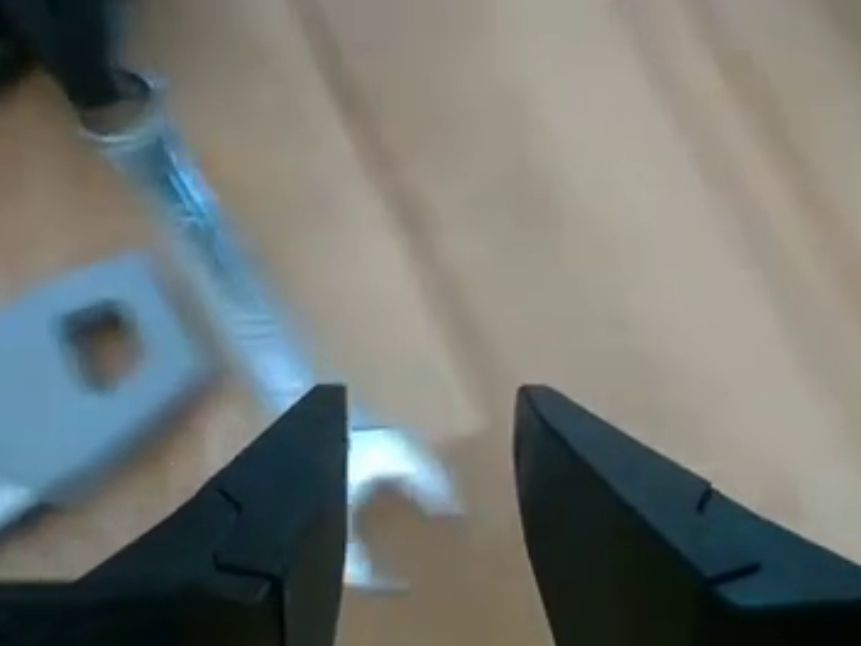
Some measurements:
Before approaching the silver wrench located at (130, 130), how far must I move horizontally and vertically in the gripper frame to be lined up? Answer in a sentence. In gripper coordinates, pointing the fingers straight at the silver wrench located at (130, 130) calls for a shift of 6.8 centimetres left and 2.7 centimetres up.
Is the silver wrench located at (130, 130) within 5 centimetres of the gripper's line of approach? Nope
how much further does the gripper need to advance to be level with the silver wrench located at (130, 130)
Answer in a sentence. To be level with the silver wrench located at (130, 130), the gripper must still advance 8.9 centimetres.
